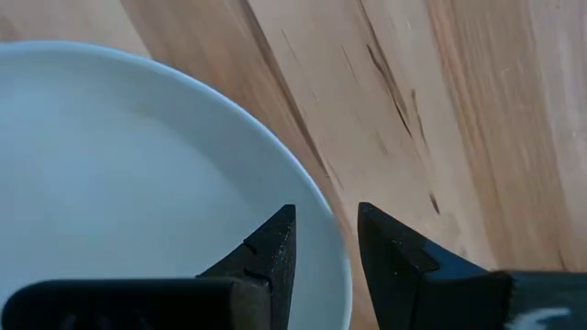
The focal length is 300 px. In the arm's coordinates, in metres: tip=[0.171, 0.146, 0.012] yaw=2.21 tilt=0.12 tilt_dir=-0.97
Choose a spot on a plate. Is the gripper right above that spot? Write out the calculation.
Plate: at (148, 174)
Spot straight below the gripper: (328, 205)
Gap right in the image ≈ -0.080 m
Gap up in the image ≈ 0.005 m
Image right, in the arm's axes = (cos(yaw), sin(yaw)) = (cos(2.21), sin(2.21)) = (-0.597, 0.803)
Image up, in the arm's axes = (-sin(yaw), cos(yaw)) = (-0.803, -0.597)
Move = gap right × image right + gap up × image up = -0.080 × (-0.597, 0.803) + 0.005 × (-0.803, -0.597) = (0.044, -0.067) m
Goal = tip + move = (0.171, 0.146) + (0.044, -0.067) = (0.215, 0.079) m
Length of the move = √(0.044² + (-0.067)²) = 0.080 m
Lined up (within 0.02 m)? 0.080 ≥ 0.02, so no
